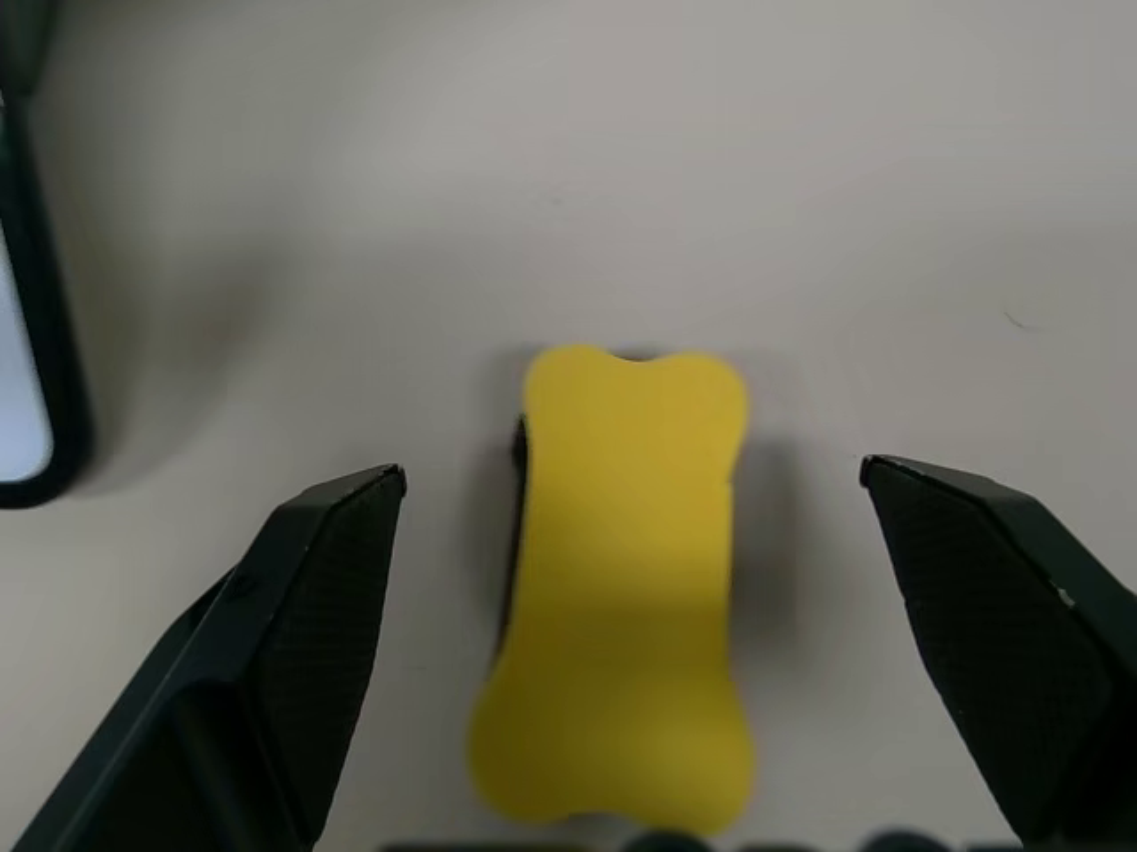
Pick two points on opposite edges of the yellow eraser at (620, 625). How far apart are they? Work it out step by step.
True size ≈ 6.3 cm
Edge pixels: (608, 811), (637, 363)
Size in the image = sqrt((637 - 608)^2 + (811 - 363)^2) = 449 px
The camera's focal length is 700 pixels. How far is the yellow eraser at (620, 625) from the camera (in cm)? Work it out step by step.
Depth = focal length * true size / size in the image = 700 * 6.3 / 449 = 9.8 cm
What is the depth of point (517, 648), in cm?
9.5
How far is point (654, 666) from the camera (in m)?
0.10
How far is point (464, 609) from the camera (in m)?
0.11
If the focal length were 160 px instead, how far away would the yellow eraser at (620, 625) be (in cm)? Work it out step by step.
Depth = focal length * true size / size in the image = 160 * 6.3 / 449 = 2.2 cm
